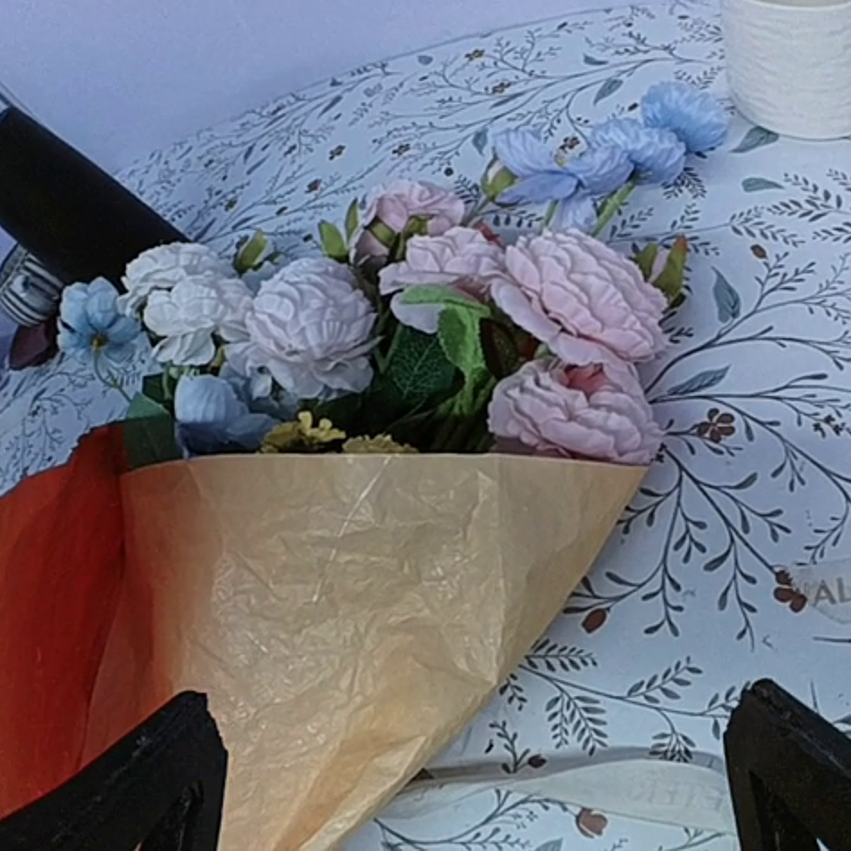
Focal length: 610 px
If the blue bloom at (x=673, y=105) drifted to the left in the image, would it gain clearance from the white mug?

yes

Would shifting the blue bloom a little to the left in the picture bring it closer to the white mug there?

no

